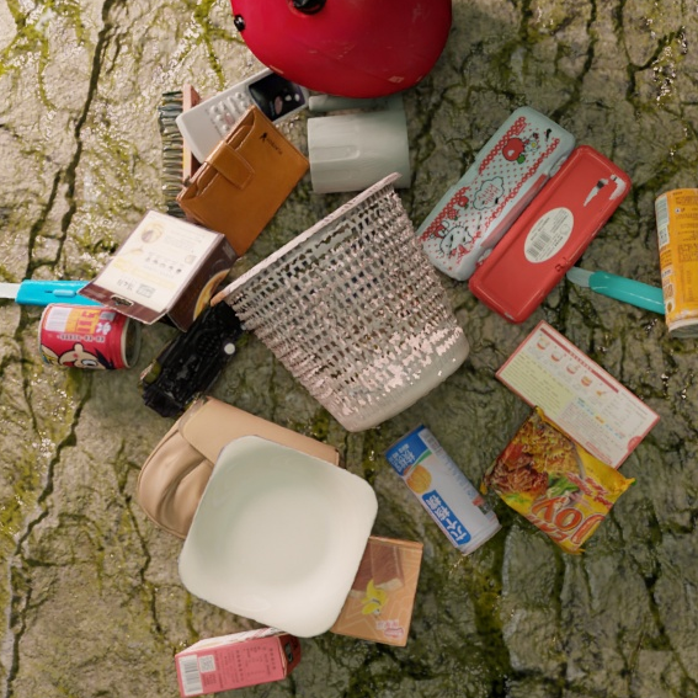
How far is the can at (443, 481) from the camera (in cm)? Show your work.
Edges: (402, 437), (485, 543)
True size across the view ≈ 13.7 cm
Apparent size = √((485 - 402)² + (543 - 437)²) = 135 px
Focal length ≈ 1130 px
Depth = focal length · true size / apparent size = 1130 · 13.7 / 135 = 114.7 cm
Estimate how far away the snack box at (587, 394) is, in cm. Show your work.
Edges: (518, 345), (638, 445)
True size across the view ≈ 16.1 cm
Apparent size = √((638 - 518)² + (445 - 345)²) = 156 px
Depth = focal length · true size / apparent size = 1130 · 16.1 / 156 = 116.6 cm
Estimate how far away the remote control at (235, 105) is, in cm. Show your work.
Edges: (184, 146), (296, 84)
True size across the view ≈ 13.6 cm
Apparent size = √((296 - 184)² + (146 - 84)²) = 128 px
Depth = focal length · true size / apparent size = 1130 · 13.6 / 128 = 120.1 cm
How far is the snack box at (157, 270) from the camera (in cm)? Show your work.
Edges: (198, 225), (131, 318)
True size across the view ≈ 11.9 cm
Apparent size = √((198 - 131)² + (318 - 225)²) = 115 px
Depth = focal length · true size / apparent size = 1130 · 11.9 / 115 = 116.9 cm
